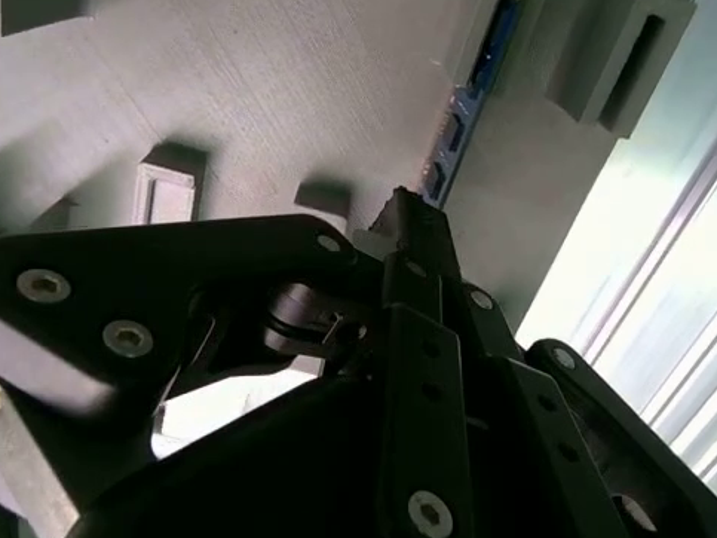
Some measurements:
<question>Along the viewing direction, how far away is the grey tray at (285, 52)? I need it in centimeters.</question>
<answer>17</answer>
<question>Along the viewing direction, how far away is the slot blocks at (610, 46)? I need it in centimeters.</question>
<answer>14</answer>
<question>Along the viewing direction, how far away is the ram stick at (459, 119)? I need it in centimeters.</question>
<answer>16</answer>
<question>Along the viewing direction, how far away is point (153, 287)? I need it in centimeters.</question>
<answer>9</answer>
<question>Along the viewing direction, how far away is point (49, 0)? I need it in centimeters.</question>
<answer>15</answer>
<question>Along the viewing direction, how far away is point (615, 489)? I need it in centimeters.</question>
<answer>11</answer>
